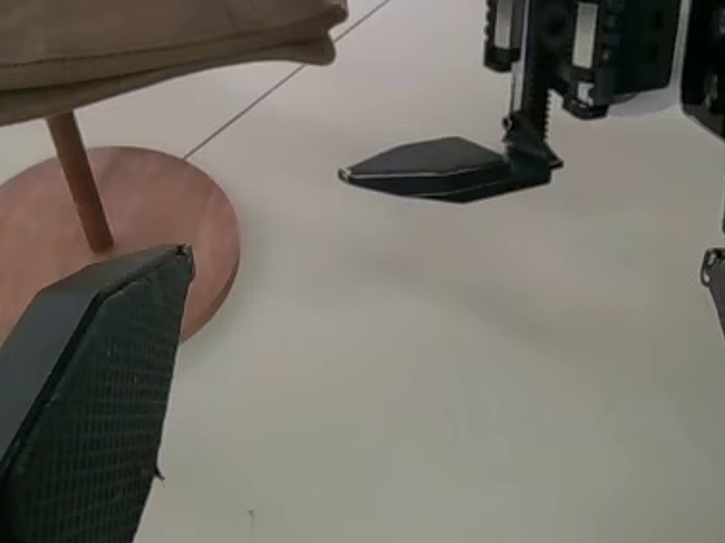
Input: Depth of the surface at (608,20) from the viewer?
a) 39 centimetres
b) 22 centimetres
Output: b) 22 centimetres
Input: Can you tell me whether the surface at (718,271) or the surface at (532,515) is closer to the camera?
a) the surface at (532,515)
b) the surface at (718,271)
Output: b) the surface at (718,271)
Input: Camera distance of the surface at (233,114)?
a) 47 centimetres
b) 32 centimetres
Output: a) 47 centimetres
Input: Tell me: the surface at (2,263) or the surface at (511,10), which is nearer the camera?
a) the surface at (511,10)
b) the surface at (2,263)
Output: a) the surface at (511,10)
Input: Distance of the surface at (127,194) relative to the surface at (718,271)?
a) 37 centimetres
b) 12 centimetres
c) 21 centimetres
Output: a) 37 centimetres
